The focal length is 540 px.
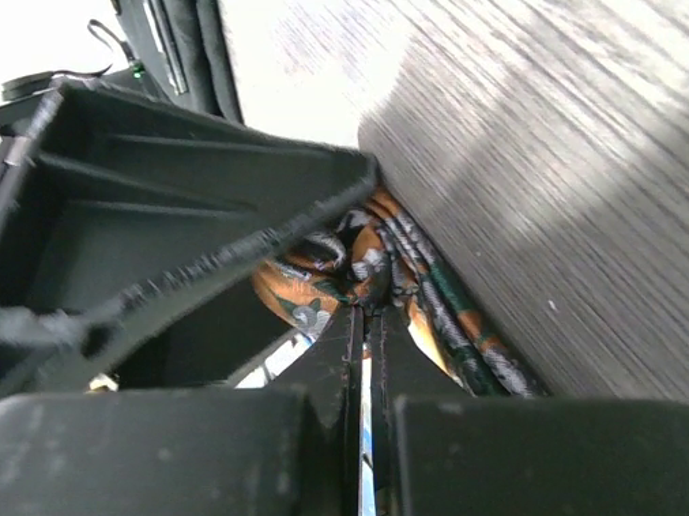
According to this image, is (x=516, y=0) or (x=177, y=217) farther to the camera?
(x=177, y=217)

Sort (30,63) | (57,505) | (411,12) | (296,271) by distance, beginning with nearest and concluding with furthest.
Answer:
(57,505) → (411,12) → (296,271) → (30,63)

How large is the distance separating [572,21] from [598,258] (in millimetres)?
38

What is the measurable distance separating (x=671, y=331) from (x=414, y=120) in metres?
0.069

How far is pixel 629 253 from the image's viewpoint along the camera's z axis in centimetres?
7.9

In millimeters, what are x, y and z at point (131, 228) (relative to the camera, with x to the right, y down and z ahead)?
(-52, -7, 133)

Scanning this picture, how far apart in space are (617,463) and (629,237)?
0.056 metres

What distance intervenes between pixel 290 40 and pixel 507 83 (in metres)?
0.099

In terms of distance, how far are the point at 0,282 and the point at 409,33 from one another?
98mm

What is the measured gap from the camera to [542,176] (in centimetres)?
8.9

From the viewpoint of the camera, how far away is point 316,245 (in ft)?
0.484

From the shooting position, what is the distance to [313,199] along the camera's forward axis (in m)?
0.139

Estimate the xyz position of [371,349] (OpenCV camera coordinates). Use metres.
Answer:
(0.005, 0.018, 0.108)

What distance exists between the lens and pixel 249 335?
0.181 m

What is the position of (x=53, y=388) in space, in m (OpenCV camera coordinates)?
(-0.057, 0.026, 0.108)

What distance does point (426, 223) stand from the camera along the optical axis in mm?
138

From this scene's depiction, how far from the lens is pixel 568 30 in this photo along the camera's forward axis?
0.071m

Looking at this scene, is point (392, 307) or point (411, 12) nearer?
point (411, 12)

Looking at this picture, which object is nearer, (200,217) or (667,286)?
(667,286)

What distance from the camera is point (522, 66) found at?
0.082 metres

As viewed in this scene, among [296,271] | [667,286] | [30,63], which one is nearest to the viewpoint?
[667,286]

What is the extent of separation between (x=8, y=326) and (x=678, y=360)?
0.123m

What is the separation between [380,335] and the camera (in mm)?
113
